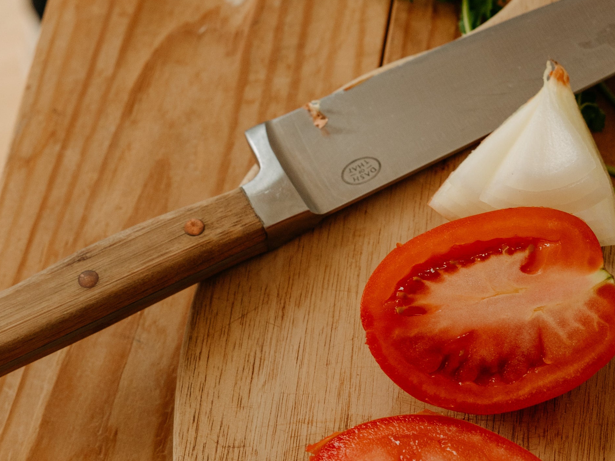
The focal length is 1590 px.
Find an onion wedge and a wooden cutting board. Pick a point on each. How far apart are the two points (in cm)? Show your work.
Onion wedge: pixel (537, 165), depth ≈ 51.1 cm
Wooden cutting board: pixel (590, 434), depth ≈ 51.0 cm
Offset across the image ≈ 8.8 cm
Depth offset = 51.1 - 51.0 = 0.1 cm
Total distance = √(offset across the image² + depth offset²) = √(8.8² + 0.1²) = 8.8 cm
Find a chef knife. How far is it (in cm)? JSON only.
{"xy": [338, 161], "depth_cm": 54.6}
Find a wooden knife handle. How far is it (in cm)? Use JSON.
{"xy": [92, 289], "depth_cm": 51.0}
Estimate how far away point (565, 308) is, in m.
0.499
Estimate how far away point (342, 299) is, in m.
0.536
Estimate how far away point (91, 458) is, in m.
0.530
